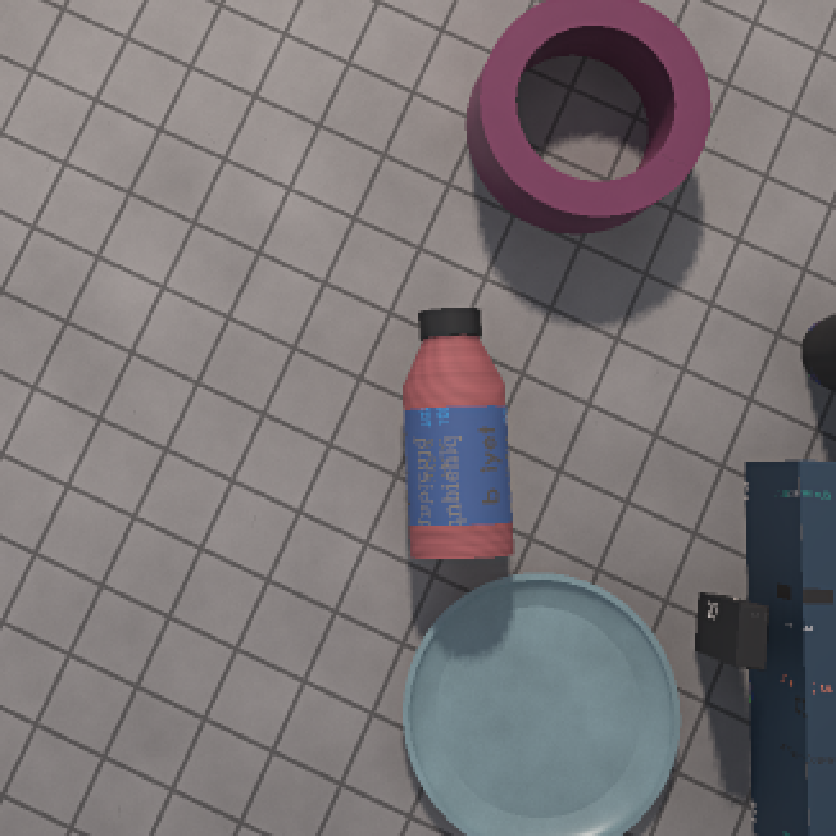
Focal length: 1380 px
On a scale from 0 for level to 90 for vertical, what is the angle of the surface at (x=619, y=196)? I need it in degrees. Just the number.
0
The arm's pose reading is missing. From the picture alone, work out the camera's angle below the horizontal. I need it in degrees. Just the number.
83
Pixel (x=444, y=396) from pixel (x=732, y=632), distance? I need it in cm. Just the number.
16.6
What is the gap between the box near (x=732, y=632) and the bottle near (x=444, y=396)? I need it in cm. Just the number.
9.6
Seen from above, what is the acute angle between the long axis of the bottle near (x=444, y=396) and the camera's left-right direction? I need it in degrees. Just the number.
87
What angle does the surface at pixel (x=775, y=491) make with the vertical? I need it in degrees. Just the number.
0
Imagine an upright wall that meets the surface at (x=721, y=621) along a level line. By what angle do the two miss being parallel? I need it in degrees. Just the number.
0
